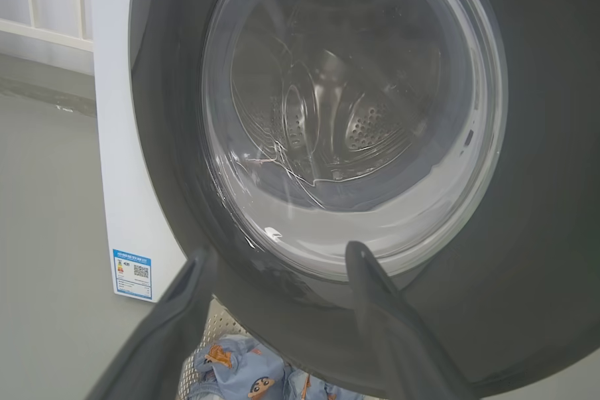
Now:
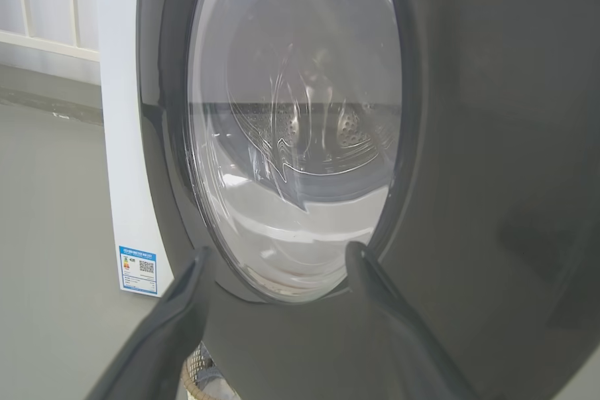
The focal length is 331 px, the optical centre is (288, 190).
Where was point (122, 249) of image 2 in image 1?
[116, 253]
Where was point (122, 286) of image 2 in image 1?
[116, 290]
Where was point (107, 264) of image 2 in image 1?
[101, 264]
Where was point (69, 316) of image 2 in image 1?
[59, 319]
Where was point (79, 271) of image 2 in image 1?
[73, 271]
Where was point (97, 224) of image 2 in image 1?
[94, 222]
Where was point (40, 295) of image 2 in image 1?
[30, 295]
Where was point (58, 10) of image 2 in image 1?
[64, 1]
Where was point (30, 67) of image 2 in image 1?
[36, 59]
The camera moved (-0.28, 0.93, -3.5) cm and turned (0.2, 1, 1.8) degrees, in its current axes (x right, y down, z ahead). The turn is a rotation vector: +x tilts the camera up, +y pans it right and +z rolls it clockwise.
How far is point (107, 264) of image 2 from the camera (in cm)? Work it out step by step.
Match in image 1: (101, 264)
Lens distortion: small
With the camera's turn undone = (101, 264) rotated by (-0.2, -1, -1.8) degrees = (96, 272)
Shift in x = 96 - 107 = -11 px
Pixels from centre = 96 - 288 = -192 px
Depth = (focal length * move right - pixels from centre * move ahead) / shift = (331 * (-0.28) - (-192) * (-3.5)) / (-11) = (-92.68 - 672) / (-11) = -764.68 / (-11) = 69.5 cm
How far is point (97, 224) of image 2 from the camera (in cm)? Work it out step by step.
Match in image 1: (94, 222)
Lens distortion: small
With the camera's turn undone = (94, 222) rotated by (-0.2, -1, -1.8) degrees = (87, 230)
Shift in x = 87 - 97 = -10 px
Pixels from centre = 87 - 288 = -201 px
Depth = (focal length * move right - pixels from centre * move ahead) / shift = (331 * (-0.28) - (-201) * (-3.5)) / (-10) = (-92.68 - 703.5) / (-10) = -796.18 / (-10) = 79.6 cm
